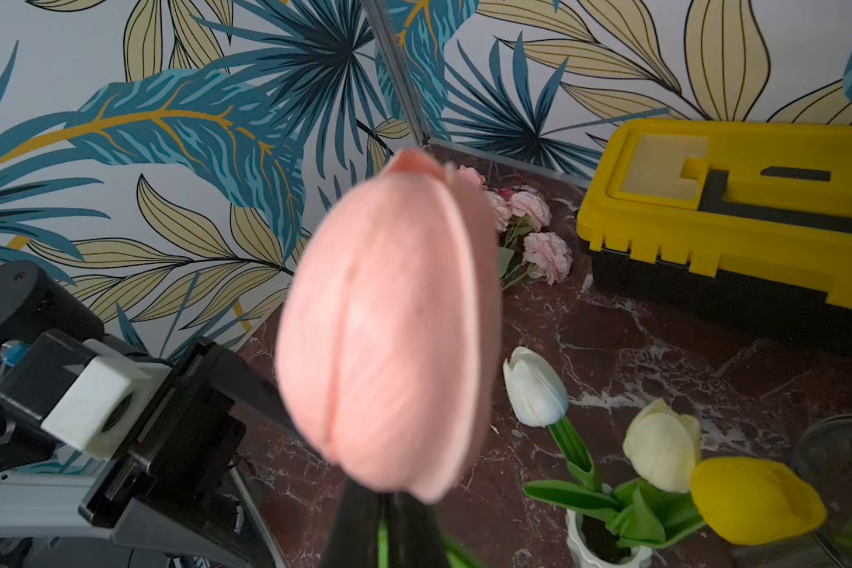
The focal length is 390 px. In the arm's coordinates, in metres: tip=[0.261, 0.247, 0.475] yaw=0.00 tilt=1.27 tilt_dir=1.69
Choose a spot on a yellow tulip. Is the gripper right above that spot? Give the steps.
Yellow tulip: pixel (754, 500)
Where the gripper would land: (383, 458)
Error right in the image ≈ 0.120 m
Error up in the image ≈ 0.015 m, ignoring height (the point only appears below the landing spot because of the viewpoint)
Image right, in the arm's axes = (cos(yaw), sin(yaw)) = (cos(0.00), sin(0.00)) = (1.000, 0.000)
Image up, in the arm's axes = (-sin(yaw), cos(yaw)) = (0.000, 1.000)
Move = error right × image right + error up × image up = 0.120 × (1.000, 0.000) + 0.015 × (0.000, 1.000) = (0.120, 0.015) m
Target = tip + move = (0.261, 0.247) + (0.120, 0.015) = (0.381, 0.262) m
Distance to move = √(0.120² + 0.015²) = 0.121 m
Lined up (within 0.02 m)? 0.121 ≥ 0.02, so no
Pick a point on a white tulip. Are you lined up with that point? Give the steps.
White tulip: pixel (536, 391)
Where the gripper would land: (383, 458)
Error right in the image ≈ 0.042 m
Error up in the image ≈ 0.078 m
Image right, in the arm's axes = (cos(yaw), sin(yaw)) = (cos(0.00), sin(0.00)) = (1.000, 0.000)
Image up, in the arm's axes = (-sin(yaw), cos(yaw)) = (0.000, 1.000)
Move = error right × image right + error up × image up = 0.042 × (1.000, 0.000) + 0.078 × (0.000, 1.000) = (0.042, 0.078) m
Target = tip + move = (0.261, 0.247) + (0.042, 0.078) = (0.303, 0.325) m
Distance to move = √(0.042² + 0.078²) = 0.089 m
Lined up (within 0.02 m)? 0.089 ≥ 0.02, so no
